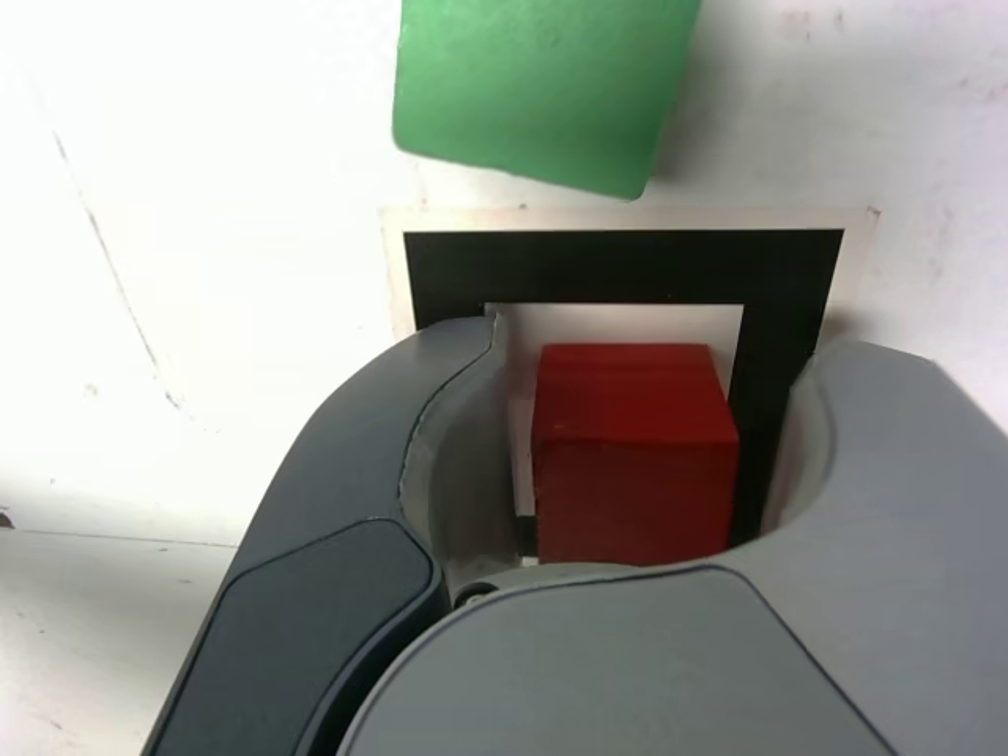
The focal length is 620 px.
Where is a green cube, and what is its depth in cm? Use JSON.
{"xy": [544, 87], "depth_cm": 8.8}
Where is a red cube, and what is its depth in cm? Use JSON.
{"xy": [637, 457], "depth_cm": 12.0}
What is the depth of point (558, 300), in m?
0.148
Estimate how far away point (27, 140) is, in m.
0.143
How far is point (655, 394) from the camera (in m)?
0.132
